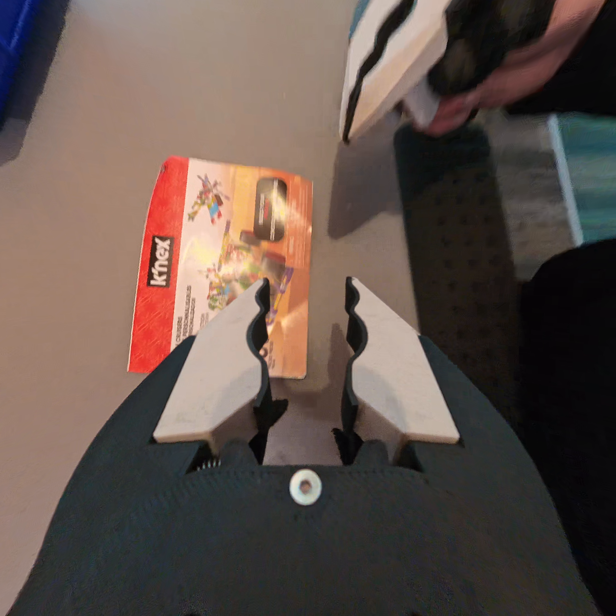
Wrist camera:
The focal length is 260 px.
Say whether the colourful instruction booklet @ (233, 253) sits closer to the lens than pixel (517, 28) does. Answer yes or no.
no
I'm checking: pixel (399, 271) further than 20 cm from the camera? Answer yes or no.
yes
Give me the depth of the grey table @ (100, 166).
I'd estimate 23.0 cm.
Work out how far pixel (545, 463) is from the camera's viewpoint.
Depth: 20.5 cm.
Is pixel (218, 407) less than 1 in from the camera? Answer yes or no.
no
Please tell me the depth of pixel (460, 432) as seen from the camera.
It's 6.2 cm away.
